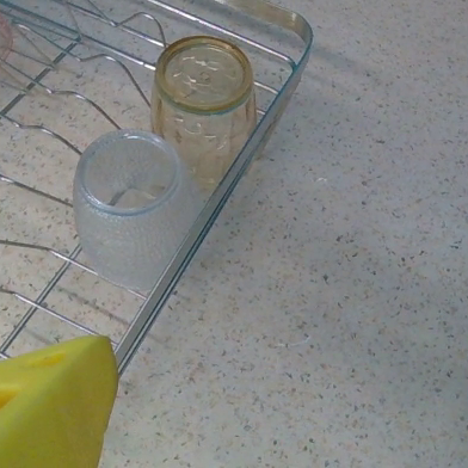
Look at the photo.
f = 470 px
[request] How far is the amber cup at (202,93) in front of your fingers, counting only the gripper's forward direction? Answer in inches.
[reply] Close to 7.3 in.
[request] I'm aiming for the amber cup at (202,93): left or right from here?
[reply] Confirmed: left.
